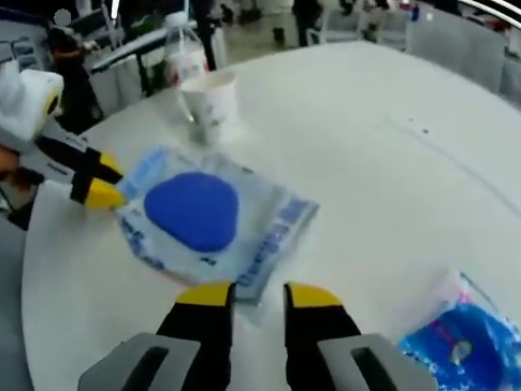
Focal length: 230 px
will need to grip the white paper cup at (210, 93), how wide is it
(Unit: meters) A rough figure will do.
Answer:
About 0.06 meters across.
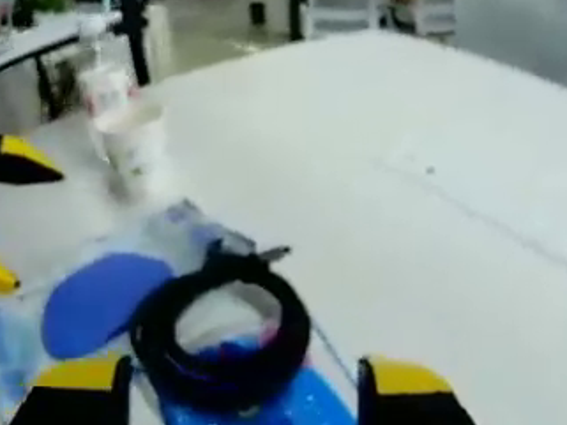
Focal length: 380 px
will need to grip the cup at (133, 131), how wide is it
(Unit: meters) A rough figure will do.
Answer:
About 0.06 meters across.
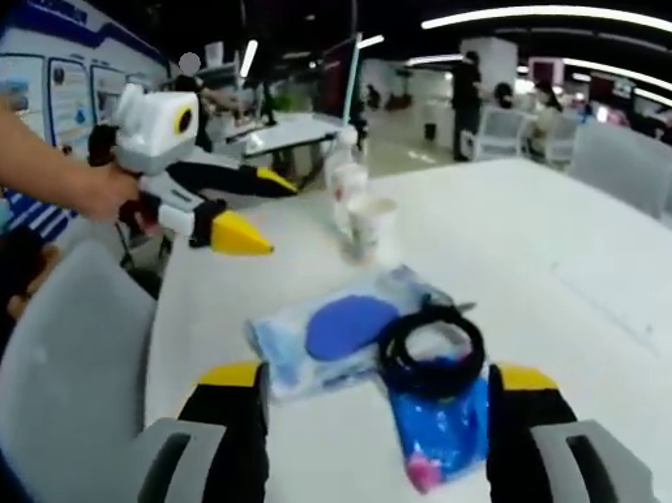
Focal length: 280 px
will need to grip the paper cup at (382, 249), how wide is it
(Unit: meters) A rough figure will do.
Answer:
About 0.06 meters across.
